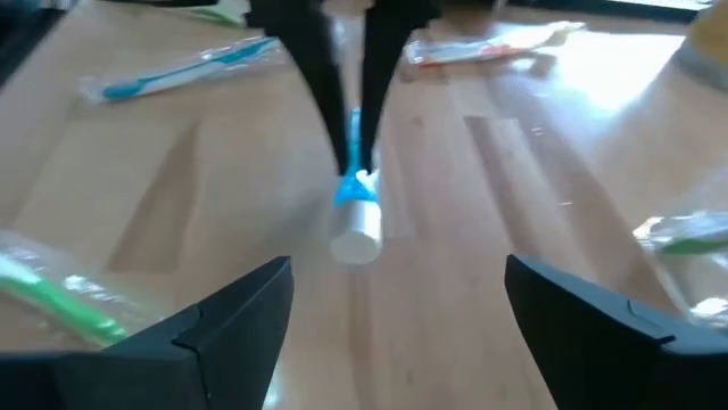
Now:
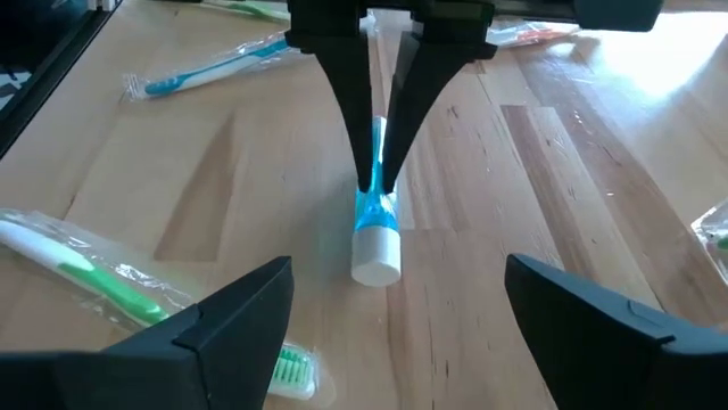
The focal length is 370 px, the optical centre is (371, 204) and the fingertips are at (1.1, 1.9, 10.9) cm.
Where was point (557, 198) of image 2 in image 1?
[517, 207]
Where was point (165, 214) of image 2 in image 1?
[120, 224]
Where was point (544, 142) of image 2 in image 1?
[505, 153]
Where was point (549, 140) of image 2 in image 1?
[511, 151]
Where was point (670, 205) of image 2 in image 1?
[620, 215]
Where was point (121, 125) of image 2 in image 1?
[75, 130]
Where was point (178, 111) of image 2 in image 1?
[137, 116]
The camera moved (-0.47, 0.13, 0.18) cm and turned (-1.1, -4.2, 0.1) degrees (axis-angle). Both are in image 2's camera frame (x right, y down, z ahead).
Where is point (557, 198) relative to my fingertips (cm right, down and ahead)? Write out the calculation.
Match in image 1: (517, 207)
Lens distortion: small
Without the rotation = (517, 207) rotated by (1.1, 4.2, -0.1) degrees = (549, 200)
Parallax in x = 549 - 557 = -8 px, too small to triangulate
Depth by eye ≈ 22.5 cm
Right of the camera = (x - centre x) · depth / focal length = (557 - 371) · 22.5 / 370 = 11.3 cm
Down from the camera = (y - centre y) · depth / focal length = (198 - 204) · 22.5 / 370 = -0.4 cm
Offset = (right, down, depth) - fingertips = (11.3, -0.4, 22.5) - (1.1, 1.9, 10.9) = (10.2, -2.3, 11.6) cm
Would the fingertips close on that exact spot? no
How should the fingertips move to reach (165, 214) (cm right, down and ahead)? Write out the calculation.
Match in image 1: (120, 224)
Lens distortion: small
Without the rotation = (120, 224) rotated by (1.1, 4.2, -0.1) degrees = (158, 217)
Parallax in x = 158 - 165 = -7 px, too small to triangulate
Depth by eye ≈ 19.5 cm
Right of the camera = (x - centre x) · depth / focal length = (165 - 371) · 19.5 / 370 = -10.9 cm
Down from the camera = (y - centre y) · depth / focal length = (214 - 204) · 19.5 / 370 = 0.5 cm
Offset = (right, down, depth) - fingertips = (-10.9, 0.5, 19.5) - (1.1, 1.9, 10.9) = (-12.0, -1.4, 8.6) cm
Would the fingertips close on that exact spot? no
